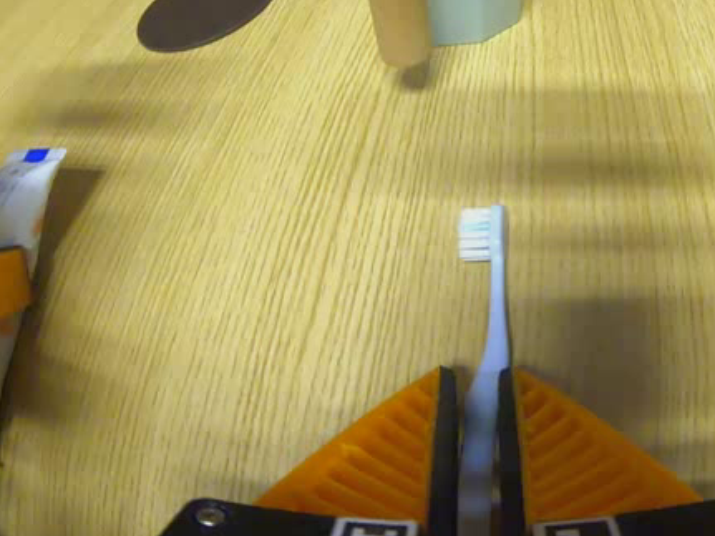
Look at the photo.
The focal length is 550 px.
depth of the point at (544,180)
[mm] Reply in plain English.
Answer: In this image, the depth of the point at (544,180) is roughly 179 mm.
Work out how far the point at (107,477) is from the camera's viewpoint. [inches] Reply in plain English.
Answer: The estimated depth of the point at (107,477) from the camera is 7 in.
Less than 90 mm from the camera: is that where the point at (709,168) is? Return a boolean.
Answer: False
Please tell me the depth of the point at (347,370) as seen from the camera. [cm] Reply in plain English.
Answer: The point at (347,370) appears at a camera distance of 17 cm.
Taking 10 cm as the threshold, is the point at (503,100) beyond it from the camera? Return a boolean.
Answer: True
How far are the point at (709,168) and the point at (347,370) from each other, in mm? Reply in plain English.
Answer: Measured point to point, the point at (709,168) and the point at (347,370) are 153 mm apart.
